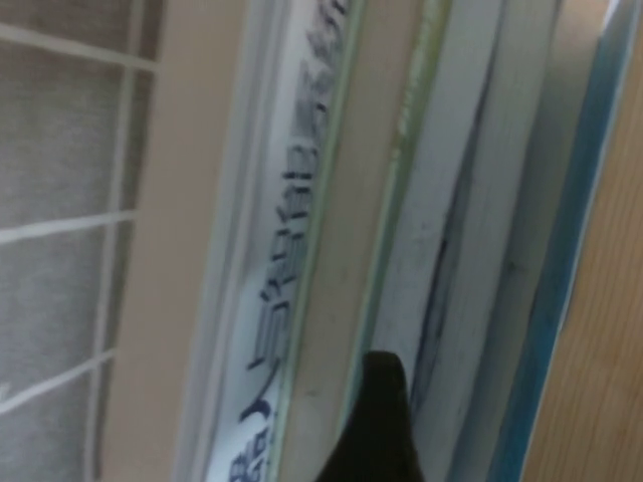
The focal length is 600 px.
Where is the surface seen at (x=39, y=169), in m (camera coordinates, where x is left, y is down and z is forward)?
(0.060, -0.017, 0.132)

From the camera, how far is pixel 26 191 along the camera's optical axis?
129 mm

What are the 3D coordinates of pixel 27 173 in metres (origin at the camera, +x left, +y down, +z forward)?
(0.061, -0.016, 0.129)

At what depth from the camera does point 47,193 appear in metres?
0.13

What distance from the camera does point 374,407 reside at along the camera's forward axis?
8.9cm

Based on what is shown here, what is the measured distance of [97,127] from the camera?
143mm

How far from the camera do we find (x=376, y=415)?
0.09m

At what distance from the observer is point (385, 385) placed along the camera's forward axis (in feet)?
0.32

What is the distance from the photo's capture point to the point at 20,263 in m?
0.13

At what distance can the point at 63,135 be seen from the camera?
0.14m

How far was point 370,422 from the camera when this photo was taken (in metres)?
0.09

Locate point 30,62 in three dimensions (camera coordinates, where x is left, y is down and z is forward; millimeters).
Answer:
(59, -38, 125)
